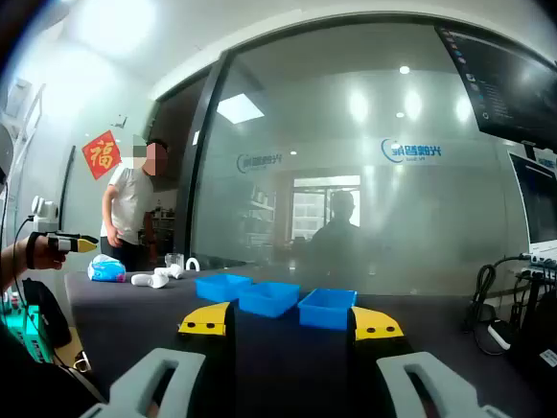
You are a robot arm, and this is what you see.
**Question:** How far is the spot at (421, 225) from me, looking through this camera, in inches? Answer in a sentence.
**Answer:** The distance between the camera and the spot at (421, 225) comes out to 22.6 in.

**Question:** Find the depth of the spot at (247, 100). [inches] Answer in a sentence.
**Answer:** Along the camera's viewing axis, the spot at (247, 100) is 39.4 in out.

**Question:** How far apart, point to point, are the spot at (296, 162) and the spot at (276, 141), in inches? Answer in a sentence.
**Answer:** Measured in 3D, the distance from the spot at (296, 162) to the spot at (276, 141) is 6.0 in.

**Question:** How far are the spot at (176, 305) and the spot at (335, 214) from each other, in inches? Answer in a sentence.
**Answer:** The spot at (176, 305) and the spot at (335, 214) sit about 23.5 in from each other.

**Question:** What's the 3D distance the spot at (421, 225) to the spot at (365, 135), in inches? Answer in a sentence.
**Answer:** The 3D distance between the spot at (421, 225) and the spot at (365, 135) comes to 15.8 in.

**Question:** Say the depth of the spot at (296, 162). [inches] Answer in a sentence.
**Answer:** The distance between the lens and the spot at (296, 162) is 32.1 in.

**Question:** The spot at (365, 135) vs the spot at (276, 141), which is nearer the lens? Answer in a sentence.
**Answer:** Out of the spot at (365, 135) and the spot at (276, 141), closest to the camera is the spot at (365, 135).

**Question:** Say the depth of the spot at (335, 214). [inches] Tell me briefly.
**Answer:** The depth of the spot at (335, 214) is 28.3 in.

